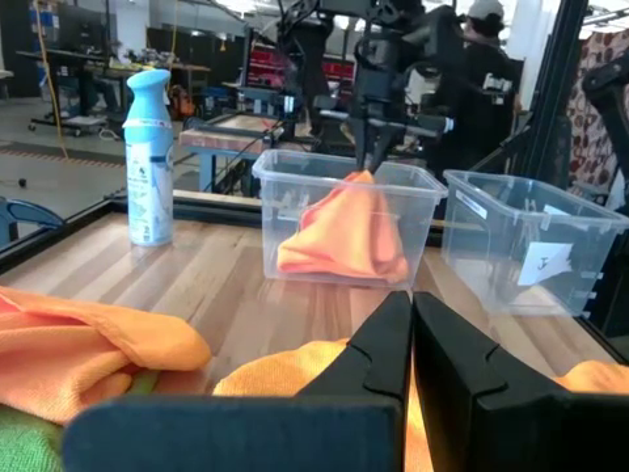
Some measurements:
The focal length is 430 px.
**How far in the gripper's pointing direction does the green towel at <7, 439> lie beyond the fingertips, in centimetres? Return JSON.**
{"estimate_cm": 9.7}

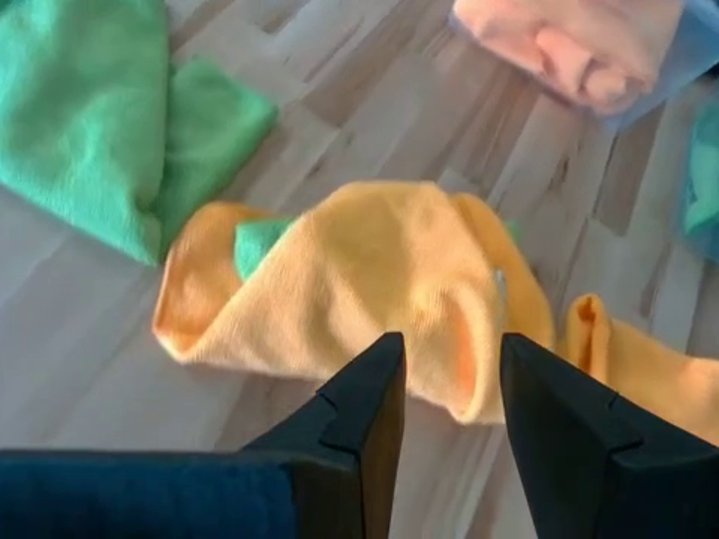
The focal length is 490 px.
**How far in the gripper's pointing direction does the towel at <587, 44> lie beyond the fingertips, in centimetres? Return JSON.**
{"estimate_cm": 38.4}

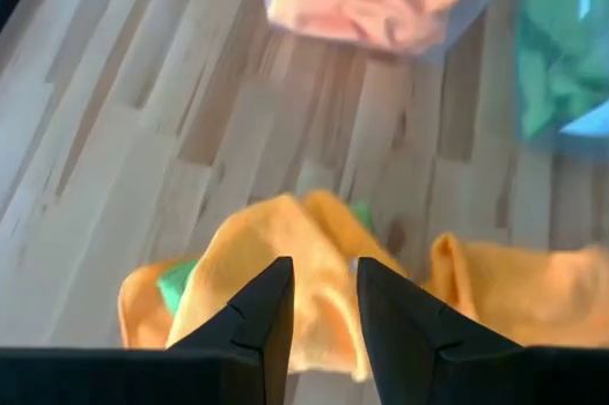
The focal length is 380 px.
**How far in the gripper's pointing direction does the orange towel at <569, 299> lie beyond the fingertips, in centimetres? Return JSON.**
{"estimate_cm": 19.6}

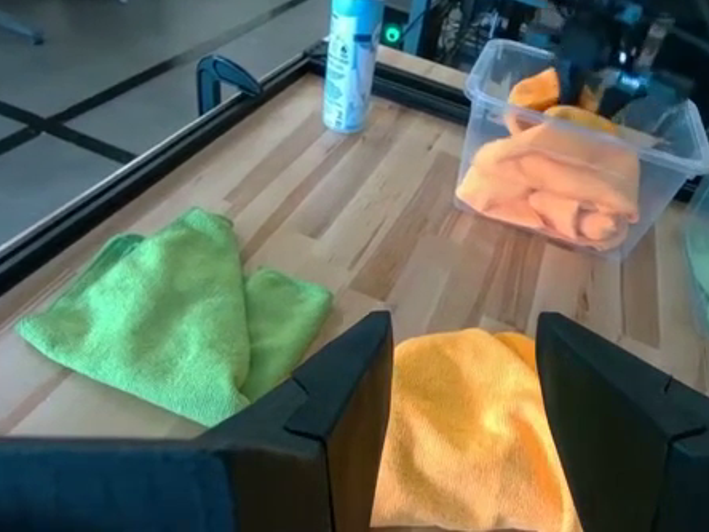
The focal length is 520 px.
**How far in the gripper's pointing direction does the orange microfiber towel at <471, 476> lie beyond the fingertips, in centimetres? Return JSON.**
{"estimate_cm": 16.0}

